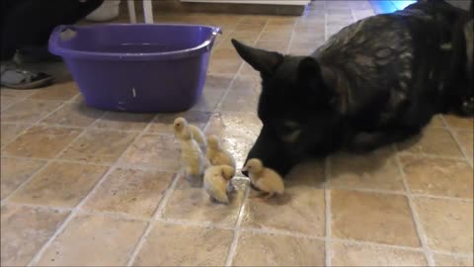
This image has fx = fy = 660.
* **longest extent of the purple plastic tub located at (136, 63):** 1.5 ft
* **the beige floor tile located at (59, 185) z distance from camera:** 5.1 ft
